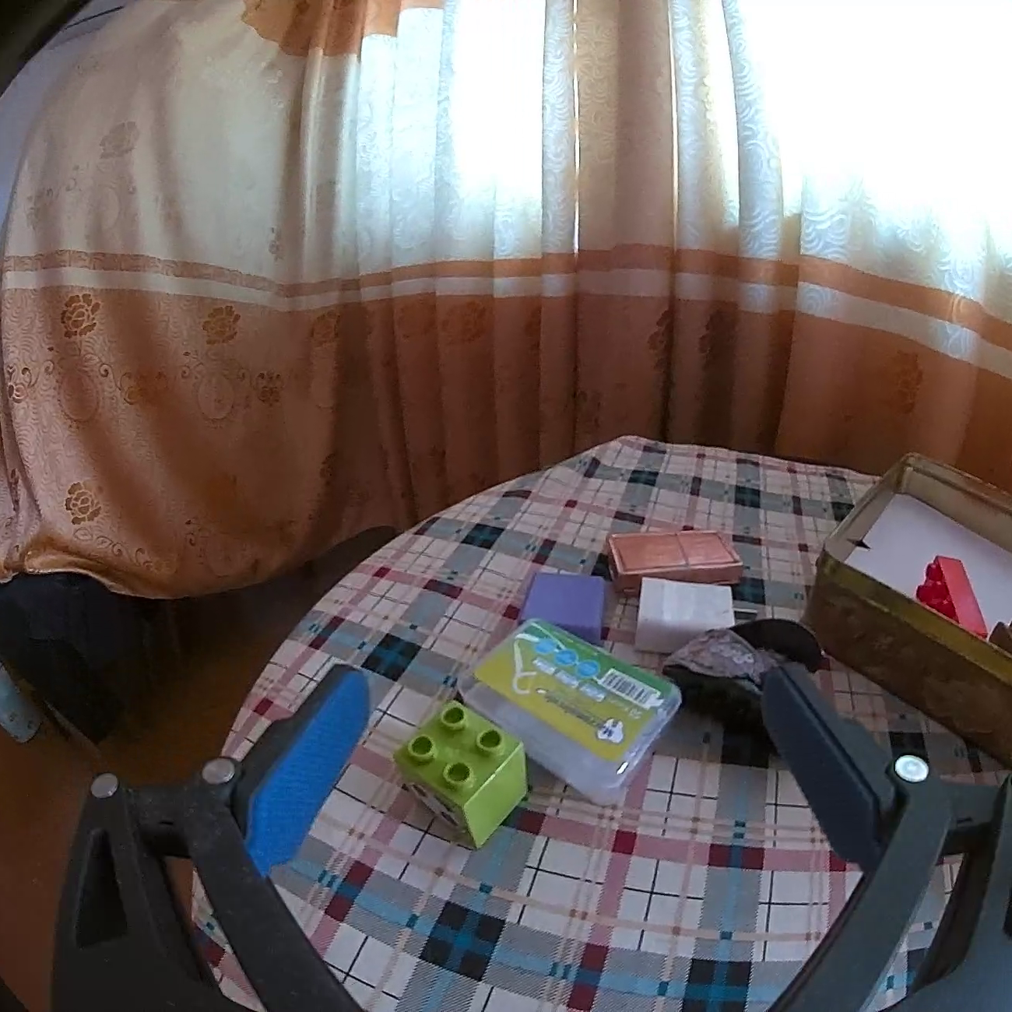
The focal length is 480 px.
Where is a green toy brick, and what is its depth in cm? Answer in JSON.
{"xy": [463, 760], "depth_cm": 13.5}
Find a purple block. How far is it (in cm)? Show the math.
Pixel: (567, 604)
Opposite edges: (528, 590), (606, 613)
Size in pixels = √((606 − 528)² + (613 − 590)²) = 81 px
Actual size ≈ 4.0 cm
Depth = focal length × actual size / size in pixels = 480 × 4.0 / 81 = 23.7 cm
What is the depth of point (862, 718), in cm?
17.9
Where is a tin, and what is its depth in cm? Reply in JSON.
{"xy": [960, 686], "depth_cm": 15.3}
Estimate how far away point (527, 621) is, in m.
0.211
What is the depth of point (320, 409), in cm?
99.2
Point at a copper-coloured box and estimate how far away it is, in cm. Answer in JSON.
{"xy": [676, 557], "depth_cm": 26.2}
